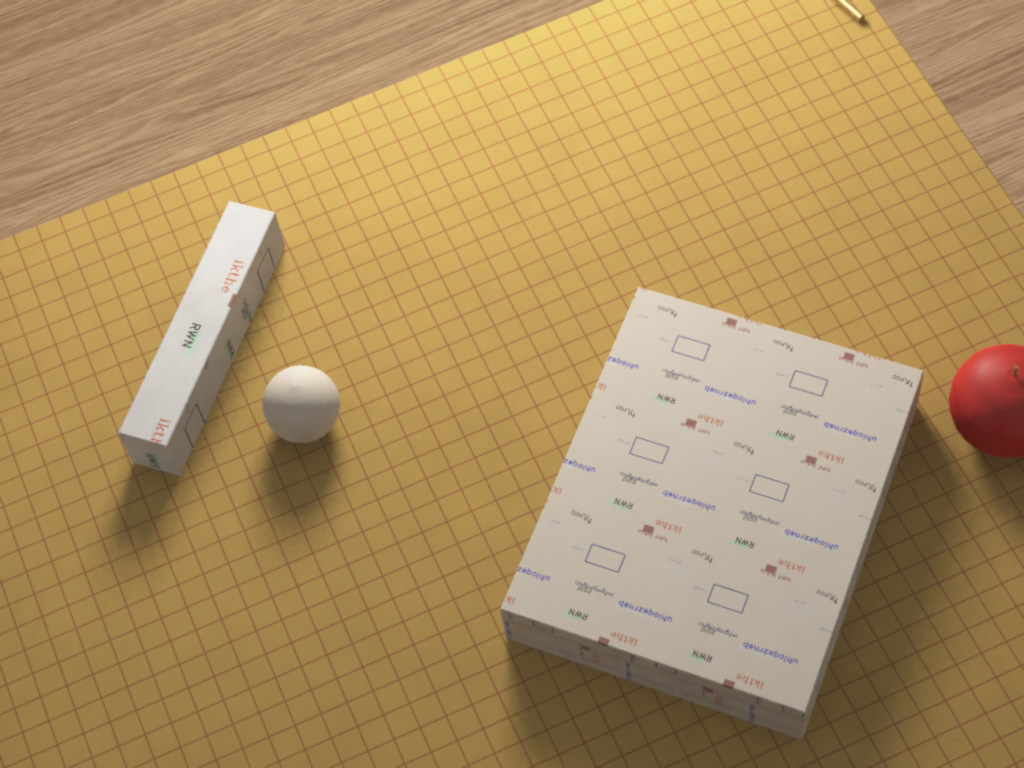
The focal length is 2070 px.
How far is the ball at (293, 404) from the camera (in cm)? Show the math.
True size ≈ 5.3 cm
Edge pixels: (262, 404), (339, 404)
Apparent size = 339 - 262 = 77 px
Distance = focal length · true size / apparent size = 2070 · 5.3 / 77 = 142.5 cm
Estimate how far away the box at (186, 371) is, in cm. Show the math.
True size ≈ 20.7 cm
Edge pixels: (144, 465), (261, 209)
Apparent size = √((261 - 144)² + (465 - 209)²) = 281 px
Distance = focal length · true size / apparent size = 2070 · 20.7 / 281 = 152.5 cm
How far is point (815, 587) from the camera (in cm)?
132.8
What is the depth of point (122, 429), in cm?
142.9
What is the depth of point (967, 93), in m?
2.400
